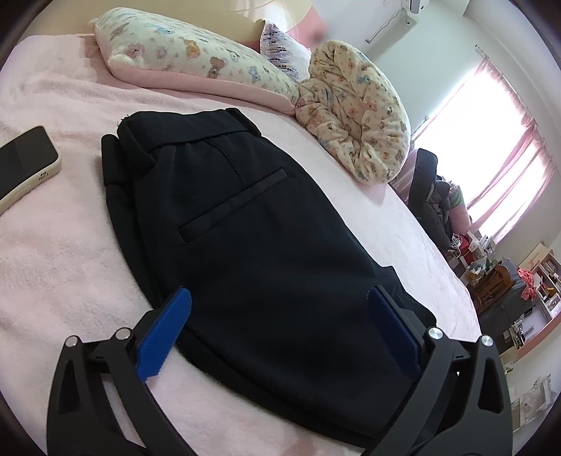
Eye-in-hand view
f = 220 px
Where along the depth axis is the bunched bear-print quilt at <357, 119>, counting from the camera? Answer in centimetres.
58.7 cm
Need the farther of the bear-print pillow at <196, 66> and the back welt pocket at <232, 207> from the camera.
the bear-print pillow
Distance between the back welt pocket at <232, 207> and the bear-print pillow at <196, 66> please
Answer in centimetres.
28.5 cm
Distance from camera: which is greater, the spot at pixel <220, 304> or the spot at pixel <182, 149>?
the spot at pixel <182, 149>
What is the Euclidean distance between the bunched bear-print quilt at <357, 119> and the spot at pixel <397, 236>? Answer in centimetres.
38.1 cm
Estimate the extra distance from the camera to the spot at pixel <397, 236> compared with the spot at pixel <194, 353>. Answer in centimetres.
45.9 cm
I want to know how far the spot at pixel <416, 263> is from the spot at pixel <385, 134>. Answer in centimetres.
38.4 cm
